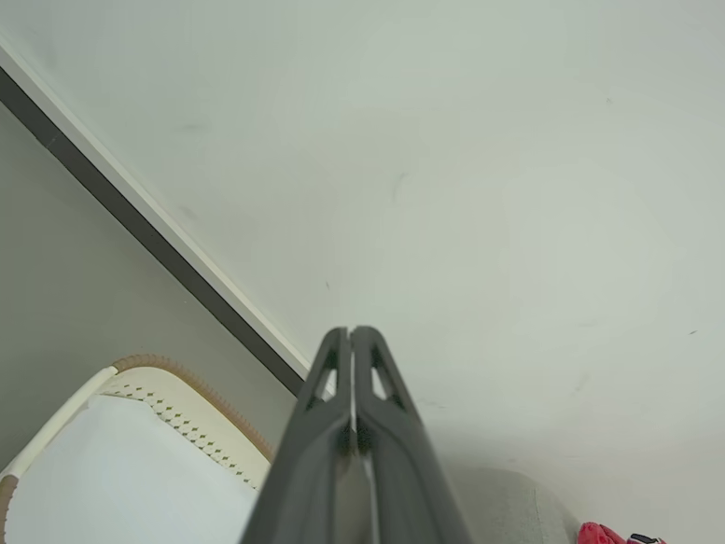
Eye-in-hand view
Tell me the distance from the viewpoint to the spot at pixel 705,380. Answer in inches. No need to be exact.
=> Its depth is about 27 in.
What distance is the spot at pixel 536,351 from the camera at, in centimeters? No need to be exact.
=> Roughly 70 cm from the viewpoint.
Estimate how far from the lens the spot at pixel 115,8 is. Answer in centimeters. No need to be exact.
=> Close to 53 cm.
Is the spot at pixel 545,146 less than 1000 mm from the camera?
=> yes
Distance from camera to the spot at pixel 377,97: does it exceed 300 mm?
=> yes
